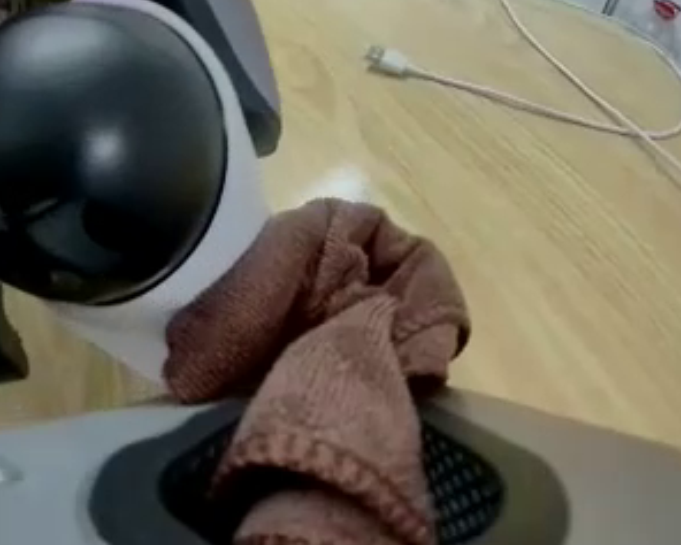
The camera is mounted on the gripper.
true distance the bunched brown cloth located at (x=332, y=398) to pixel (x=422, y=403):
3 centimeters.
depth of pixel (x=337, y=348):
9 centimeters.
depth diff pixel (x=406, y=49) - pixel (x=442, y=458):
14 centimeters.
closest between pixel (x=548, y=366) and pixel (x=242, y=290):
Pixel (x=242, y=290).
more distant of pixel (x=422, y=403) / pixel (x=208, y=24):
Pixel (x=422, y=403).
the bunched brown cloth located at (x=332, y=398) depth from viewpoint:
8 centimeters.
